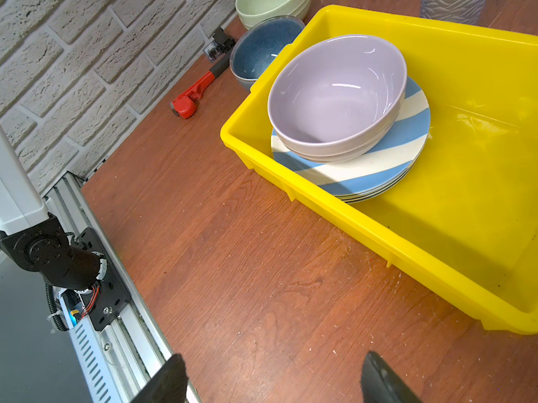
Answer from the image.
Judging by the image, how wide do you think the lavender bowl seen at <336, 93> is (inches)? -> Around 6.3 in across.
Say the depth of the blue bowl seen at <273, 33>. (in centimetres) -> Maybe 46.8 cm.
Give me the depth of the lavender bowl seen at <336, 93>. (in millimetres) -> 341 mm or so.
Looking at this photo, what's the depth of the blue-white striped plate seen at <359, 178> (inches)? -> Approximately 12.1 in.
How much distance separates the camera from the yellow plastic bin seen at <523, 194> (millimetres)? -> 282 mm, roughly.
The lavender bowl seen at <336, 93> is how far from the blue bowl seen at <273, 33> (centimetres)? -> It comes to 22.3 cm.
